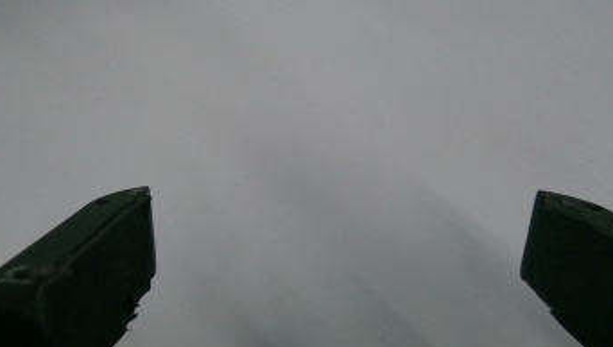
Query: Tell me the distance from the viewpoint to the surface at x=61, y=6. [centimetres] Digits only.
Result: 23.9
Query: Tell me the distance from the viewpoint to the surface at x=506, y=156. [centimetres] Digits only.
Result: 16.8
Query: Tell me the distance from the viewpoint to the surface at x=339, y=217. [centimetres] Digits only.
Result: 15.1
Query: Tell me the distance from the viewpoint to the surface at x=149, y=61. [centimetres] Digits only.
Result: 20.7
